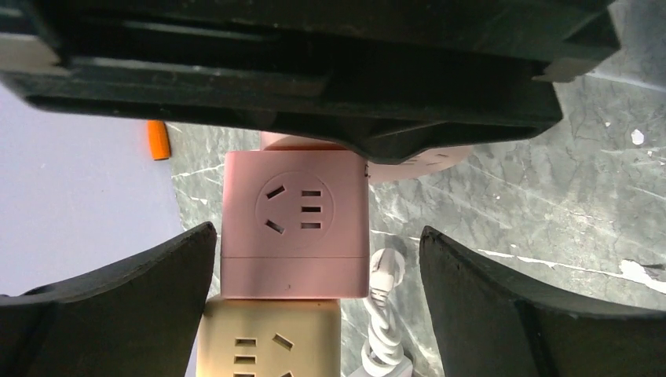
Operator: Operator check: the beige cube adapter left or right of TCP?
Robot: left
Operator: Estimate how far from the lens the beige cube adapter is. Report lengths in centimetres.
Robot: 12.3
